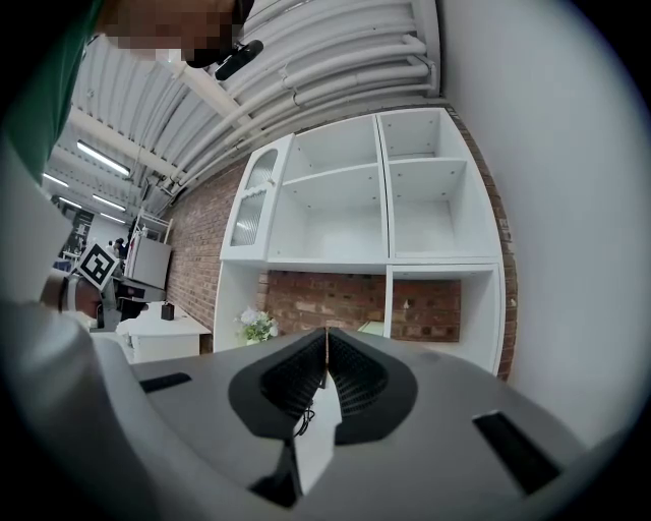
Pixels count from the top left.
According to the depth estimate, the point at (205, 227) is 57in from the camera.
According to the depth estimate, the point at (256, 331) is 22in from the camera.
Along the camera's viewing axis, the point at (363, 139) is 25in out.
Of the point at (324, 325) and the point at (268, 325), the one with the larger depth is the point at (324, 325).
